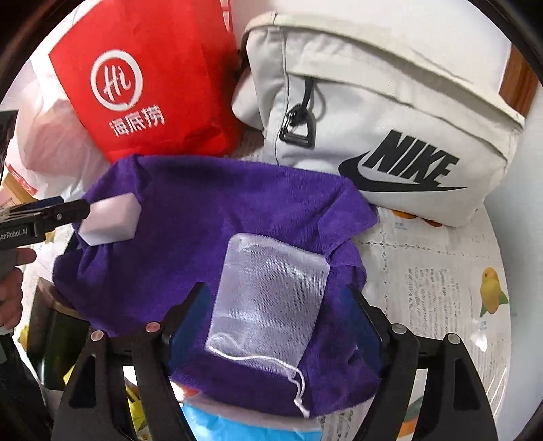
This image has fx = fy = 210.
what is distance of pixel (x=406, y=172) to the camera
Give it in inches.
6.2 in or so.

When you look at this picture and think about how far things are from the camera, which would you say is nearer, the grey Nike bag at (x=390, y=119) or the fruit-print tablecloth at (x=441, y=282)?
Pretty sure it's the grey Nike bag.

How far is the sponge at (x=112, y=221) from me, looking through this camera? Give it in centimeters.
Roughly 18.3 cm.

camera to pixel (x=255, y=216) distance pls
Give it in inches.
Looks like 8.2 in.

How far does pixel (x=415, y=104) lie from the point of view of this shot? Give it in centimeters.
Estimated at 12.1 cm.

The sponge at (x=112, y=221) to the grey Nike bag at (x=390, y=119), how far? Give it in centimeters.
My estimate is 29.2 cm.

